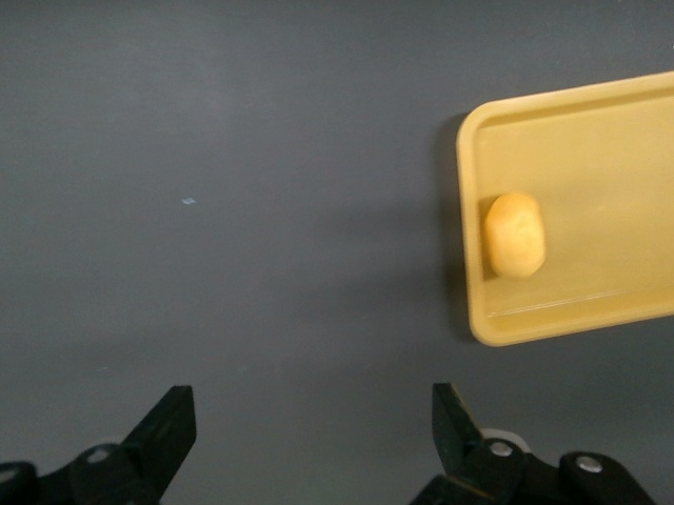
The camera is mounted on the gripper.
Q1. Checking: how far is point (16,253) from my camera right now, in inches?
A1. 16.5in

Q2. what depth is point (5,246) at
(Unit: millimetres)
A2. 417mm

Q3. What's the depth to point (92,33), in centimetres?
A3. 37.1cm

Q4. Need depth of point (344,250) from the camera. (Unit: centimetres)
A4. 44.6cm

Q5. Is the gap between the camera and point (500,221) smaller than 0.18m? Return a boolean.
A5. False

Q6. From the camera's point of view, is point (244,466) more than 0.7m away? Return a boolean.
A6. False

